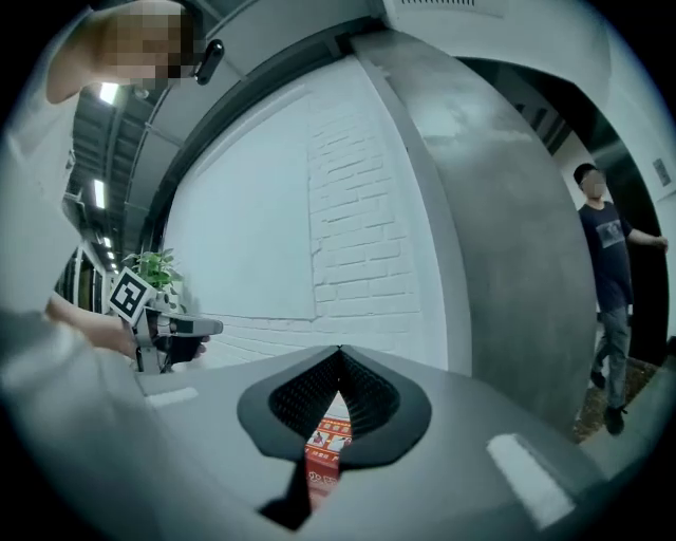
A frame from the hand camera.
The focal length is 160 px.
the spot at pixel (370, 157) depth from viewpoint: 21.9 inches
camera-nearest of the spot at pixel (192, 257) and the spot at pixel (333, 313): the spot at pixel (333, 313)
direct distance the spot at pixel (192, 257)–the spot at pixel (369, 348): 65.2 inches
